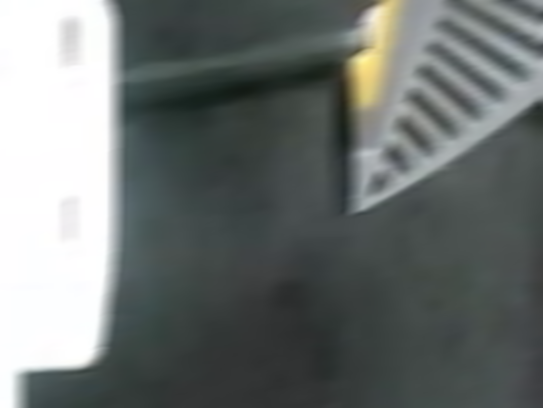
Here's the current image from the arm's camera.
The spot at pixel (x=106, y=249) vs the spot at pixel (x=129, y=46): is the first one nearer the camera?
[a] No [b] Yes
[b] Yes
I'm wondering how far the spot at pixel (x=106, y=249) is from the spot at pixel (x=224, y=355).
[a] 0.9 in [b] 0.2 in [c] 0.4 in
[a] 0.9 in
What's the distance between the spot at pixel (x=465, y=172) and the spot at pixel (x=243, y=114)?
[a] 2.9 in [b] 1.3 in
[b] 1.3 in
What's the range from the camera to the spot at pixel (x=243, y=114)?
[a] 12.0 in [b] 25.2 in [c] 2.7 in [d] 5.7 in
[d] 5.7 in
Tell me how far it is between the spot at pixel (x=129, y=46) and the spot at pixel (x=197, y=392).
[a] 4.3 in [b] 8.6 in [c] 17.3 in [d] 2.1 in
[d] 2.1 in
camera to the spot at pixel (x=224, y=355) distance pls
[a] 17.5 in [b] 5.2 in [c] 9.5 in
[b] 5.2 in
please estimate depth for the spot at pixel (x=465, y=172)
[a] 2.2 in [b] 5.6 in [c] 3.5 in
[b] 5.6 in
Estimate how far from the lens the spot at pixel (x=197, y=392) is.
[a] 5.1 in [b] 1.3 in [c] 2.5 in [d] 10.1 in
[a] 5.1 in
